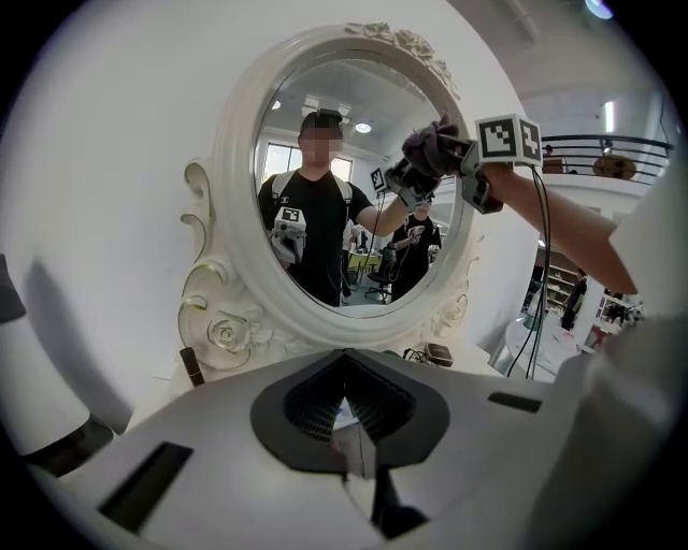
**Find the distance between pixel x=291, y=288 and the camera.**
223 mm

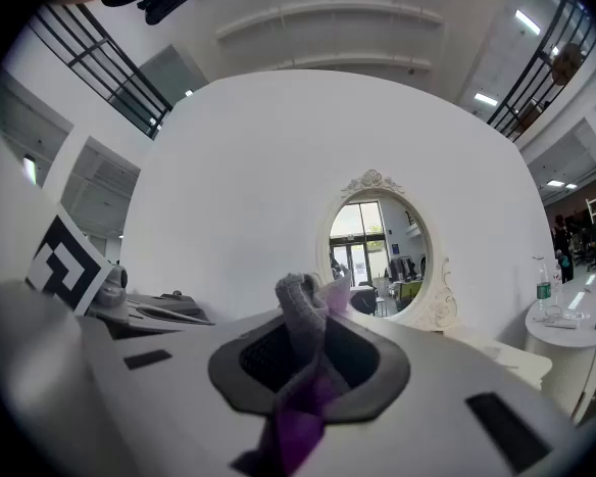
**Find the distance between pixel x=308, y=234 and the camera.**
665 mm

